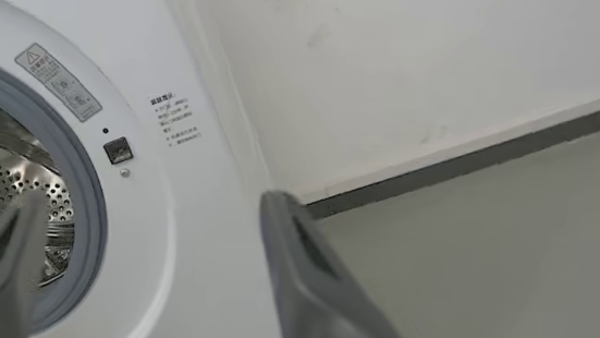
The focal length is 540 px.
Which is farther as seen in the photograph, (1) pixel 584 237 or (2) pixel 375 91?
(2) pixel 375 91

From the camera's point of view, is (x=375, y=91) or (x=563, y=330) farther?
(x=375, y=91)

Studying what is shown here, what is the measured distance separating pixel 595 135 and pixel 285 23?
2.016ft

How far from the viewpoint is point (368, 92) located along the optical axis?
42.92 inches

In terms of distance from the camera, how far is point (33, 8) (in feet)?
1.279

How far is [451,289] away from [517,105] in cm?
41.5

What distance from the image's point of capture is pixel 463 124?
3.752ft

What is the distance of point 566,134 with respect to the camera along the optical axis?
118.0 cm

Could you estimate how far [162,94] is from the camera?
0.432 metres

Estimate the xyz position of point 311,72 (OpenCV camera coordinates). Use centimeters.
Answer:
(1.7, -18.1, 105.9)

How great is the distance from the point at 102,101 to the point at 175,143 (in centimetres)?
7.4

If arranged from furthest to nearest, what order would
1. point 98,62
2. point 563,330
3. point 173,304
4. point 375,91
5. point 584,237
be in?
1. point 375,91
2. point 584,237
3. point 563,330
4. point 173,304
5. point 98,62

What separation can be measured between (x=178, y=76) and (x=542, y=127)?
0.898 metres

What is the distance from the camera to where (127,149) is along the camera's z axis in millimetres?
466

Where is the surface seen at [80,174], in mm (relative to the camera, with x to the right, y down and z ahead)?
(-202, 5, 472)

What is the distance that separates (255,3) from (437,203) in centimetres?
50.8

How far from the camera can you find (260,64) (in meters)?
1.037

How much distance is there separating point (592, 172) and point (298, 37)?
549 millimetres

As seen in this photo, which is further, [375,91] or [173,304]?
[375,91]

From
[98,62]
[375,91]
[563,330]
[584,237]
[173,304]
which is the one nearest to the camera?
[98,62]

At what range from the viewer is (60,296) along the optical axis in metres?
0.527

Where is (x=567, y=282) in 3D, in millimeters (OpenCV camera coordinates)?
(361, 159, 871)

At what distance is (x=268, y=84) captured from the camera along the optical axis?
1.056m
